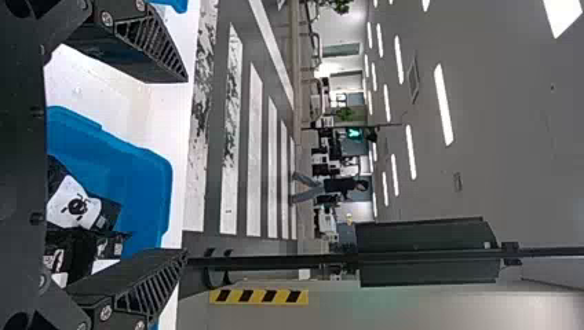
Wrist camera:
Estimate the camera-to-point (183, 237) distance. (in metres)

2.08 m

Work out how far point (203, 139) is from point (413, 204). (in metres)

5.46 m

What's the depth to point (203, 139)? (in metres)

2.45 m

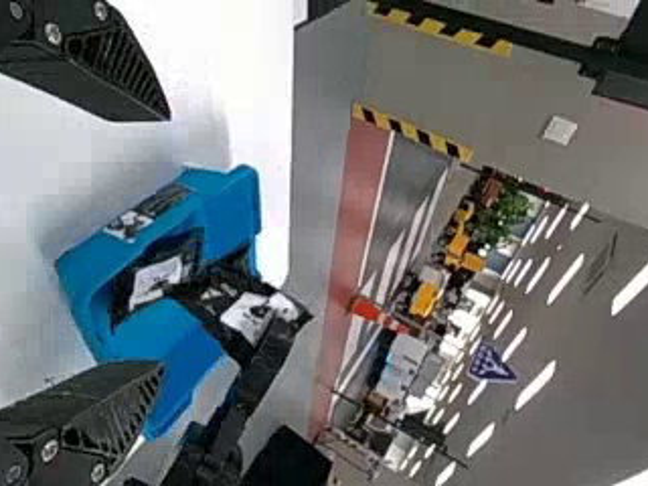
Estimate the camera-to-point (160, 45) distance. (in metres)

0.40 m

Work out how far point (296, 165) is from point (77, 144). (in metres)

2.11 m

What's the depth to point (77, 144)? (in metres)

0.37 m

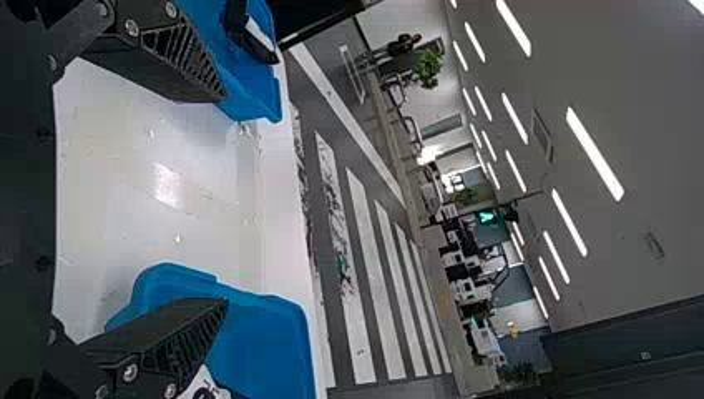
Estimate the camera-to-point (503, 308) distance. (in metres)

10.50 m

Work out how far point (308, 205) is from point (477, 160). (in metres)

6.51 m

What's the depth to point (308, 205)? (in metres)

2.75 m

